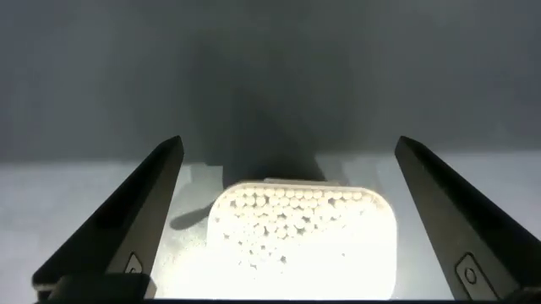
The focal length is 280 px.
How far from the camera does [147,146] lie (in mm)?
207

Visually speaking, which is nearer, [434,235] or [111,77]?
[434,235]

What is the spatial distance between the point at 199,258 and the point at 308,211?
11.4cm

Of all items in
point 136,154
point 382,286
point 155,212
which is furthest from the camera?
point 136,154

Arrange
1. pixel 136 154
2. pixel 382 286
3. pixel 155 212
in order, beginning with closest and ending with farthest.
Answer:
pixel 155 212, pixel 382 286, pixel 136 154

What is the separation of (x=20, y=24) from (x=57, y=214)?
144 millimetres

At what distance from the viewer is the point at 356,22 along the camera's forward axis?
225 millimetres

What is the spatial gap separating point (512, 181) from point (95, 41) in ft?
1.139

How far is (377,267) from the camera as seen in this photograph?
0.440 ft

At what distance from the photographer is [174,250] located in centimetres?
20.4

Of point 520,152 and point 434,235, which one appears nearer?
point 434,235

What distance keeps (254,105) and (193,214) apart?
94 millimetres

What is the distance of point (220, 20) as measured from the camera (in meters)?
0.217

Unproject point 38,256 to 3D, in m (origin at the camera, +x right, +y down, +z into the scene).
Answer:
(-0.165, 0.070, 0.197)

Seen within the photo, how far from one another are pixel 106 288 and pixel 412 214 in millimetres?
214

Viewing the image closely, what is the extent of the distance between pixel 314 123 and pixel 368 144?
45 mm

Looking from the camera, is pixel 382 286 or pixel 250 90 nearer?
pixel 382 286

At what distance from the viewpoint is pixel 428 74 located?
226 mm

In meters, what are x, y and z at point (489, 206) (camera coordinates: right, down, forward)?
(0.067, 0.015, 0.085)

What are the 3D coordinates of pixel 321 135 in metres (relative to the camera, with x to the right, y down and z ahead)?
(0.040, -0.017, 0.217)

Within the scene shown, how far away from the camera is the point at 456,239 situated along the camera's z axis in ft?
0.286

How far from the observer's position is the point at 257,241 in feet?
0.432

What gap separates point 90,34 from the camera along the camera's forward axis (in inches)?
8.22
